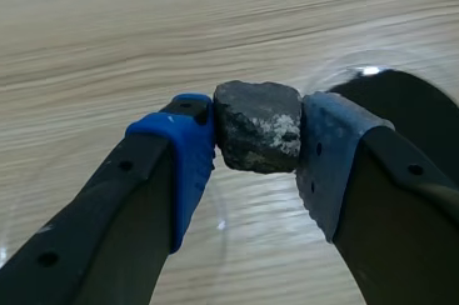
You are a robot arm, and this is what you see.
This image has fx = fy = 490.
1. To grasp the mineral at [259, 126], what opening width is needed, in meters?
Approximately 0.023 m
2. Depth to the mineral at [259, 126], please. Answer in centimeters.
Approximately 12.8 cm
